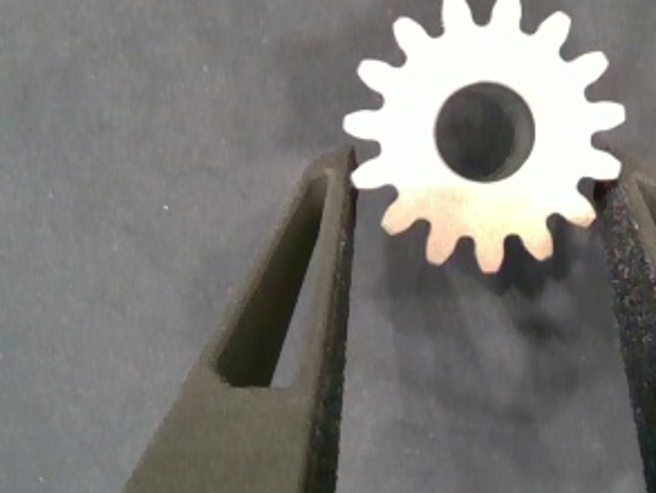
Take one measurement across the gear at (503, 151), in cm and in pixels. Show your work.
Real size ≈ 4.2 cm
Edges: (397, 39), (571, 223)
Size in the image = √((571 - 397)² + (223 - 39)²) = 253 px
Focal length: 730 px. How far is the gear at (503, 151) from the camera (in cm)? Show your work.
Depth = focal length · real size / size in the image = 730 · 4.2 / 253 = 12.1 cm
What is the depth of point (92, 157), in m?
0.155
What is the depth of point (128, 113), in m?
0.153
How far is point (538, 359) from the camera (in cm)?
16.6
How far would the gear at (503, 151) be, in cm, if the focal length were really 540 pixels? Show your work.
Depth = focal length · real size / size in the image = 540 · 4.2 / 253 = 9.0 cm
